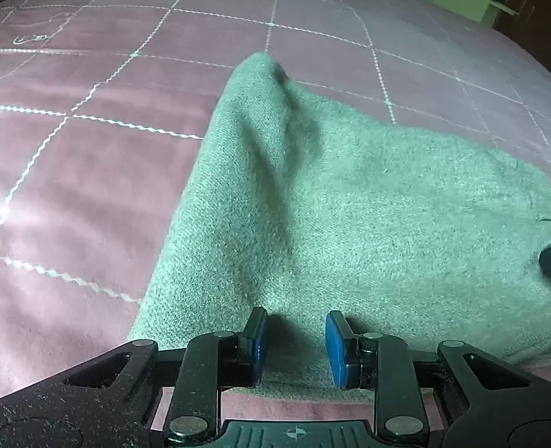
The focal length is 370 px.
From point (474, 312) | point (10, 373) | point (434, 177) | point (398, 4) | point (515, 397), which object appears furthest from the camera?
point (398, 4)

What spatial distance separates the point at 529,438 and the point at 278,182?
7.95 inches

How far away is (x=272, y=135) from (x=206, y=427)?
21.5 centimetres

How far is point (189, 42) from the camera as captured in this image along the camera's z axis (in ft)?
1.34

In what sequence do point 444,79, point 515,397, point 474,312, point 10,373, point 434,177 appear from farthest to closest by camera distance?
point 444,79
point 434,177
point 474,312
point 10,373
point 515,397

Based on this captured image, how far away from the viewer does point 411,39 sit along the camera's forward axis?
0.60 meters

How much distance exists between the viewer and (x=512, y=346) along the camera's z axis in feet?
0.53

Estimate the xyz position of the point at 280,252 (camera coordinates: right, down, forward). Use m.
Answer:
(0.003, 0.015, 0.192)

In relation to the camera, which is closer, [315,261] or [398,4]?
[315,261]

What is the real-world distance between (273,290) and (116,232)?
10.4cm

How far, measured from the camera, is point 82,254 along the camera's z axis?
194mm

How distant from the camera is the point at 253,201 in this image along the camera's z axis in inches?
7.82

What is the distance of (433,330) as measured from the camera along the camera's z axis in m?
0.16

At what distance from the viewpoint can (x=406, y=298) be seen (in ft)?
0.58

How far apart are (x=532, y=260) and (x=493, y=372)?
0.17 meters

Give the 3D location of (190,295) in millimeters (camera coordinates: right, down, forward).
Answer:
(-37, 30, 154)

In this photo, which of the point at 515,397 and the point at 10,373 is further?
the point at 10,373

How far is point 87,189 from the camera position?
22.7cm

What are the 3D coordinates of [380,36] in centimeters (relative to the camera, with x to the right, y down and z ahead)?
(17.5, -32.3, 56.0)

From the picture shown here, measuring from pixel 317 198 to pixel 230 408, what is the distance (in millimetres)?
141

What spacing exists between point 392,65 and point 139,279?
457mm

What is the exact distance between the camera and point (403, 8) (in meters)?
0.82

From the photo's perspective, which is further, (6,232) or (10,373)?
(6,232)
